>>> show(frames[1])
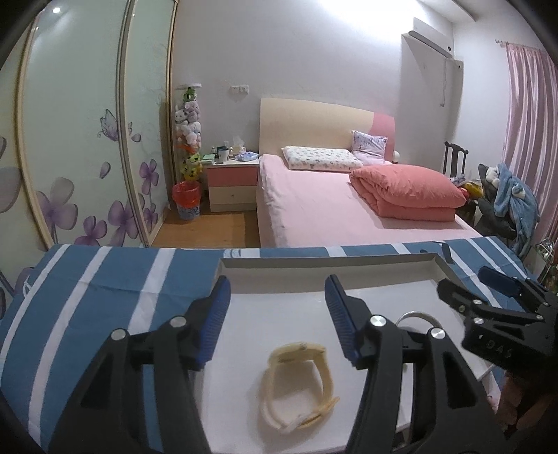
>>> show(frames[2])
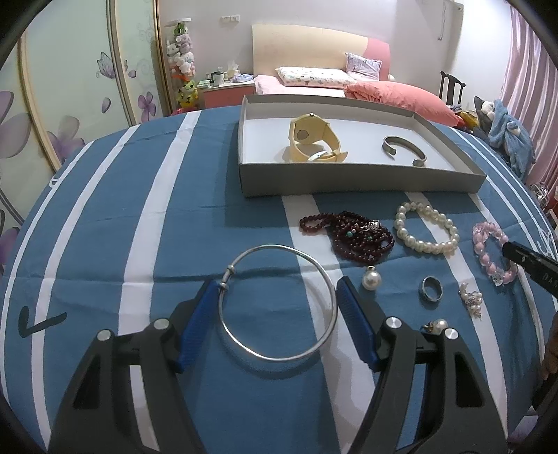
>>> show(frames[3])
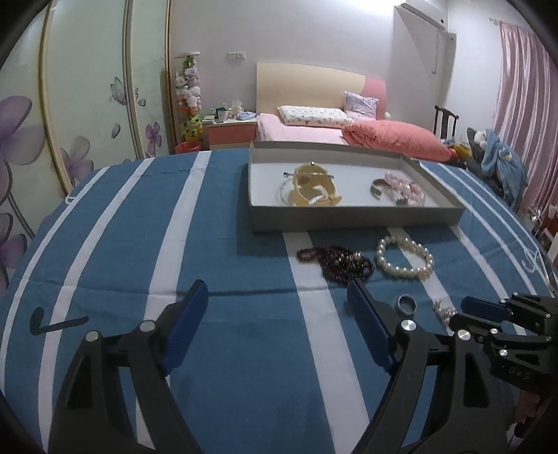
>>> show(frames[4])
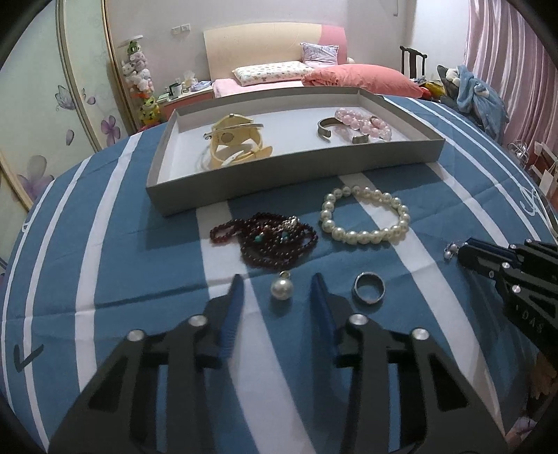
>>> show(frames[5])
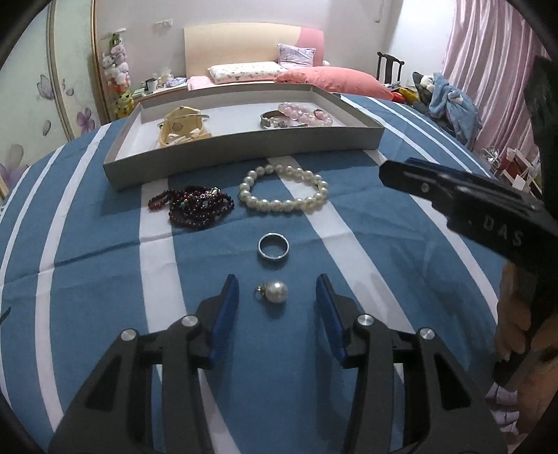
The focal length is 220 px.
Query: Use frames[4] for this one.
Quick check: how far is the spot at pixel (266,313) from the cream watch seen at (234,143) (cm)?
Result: About 18.9 cm, straight-line.
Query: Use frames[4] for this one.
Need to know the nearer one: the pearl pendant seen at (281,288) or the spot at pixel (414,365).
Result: It looks like the spot at pixel (414,365) is nearer.
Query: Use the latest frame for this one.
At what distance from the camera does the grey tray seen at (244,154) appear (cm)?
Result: 20.1 cm from the camera.
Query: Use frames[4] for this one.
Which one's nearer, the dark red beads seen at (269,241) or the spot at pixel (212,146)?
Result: The dark red beads seen at (269,241) sits closer.
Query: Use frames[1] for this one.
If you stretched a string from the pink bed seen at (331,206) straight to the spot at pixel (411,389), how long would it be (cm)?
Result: About 109.2 cm apart.
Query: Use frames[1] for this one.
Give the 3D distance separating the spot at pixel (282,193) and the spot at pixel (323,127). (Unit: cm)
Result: 107.7 cm or so.
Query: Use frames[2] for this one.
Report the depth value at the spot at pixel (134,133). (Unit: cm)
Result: 29.6 cm, roughly.
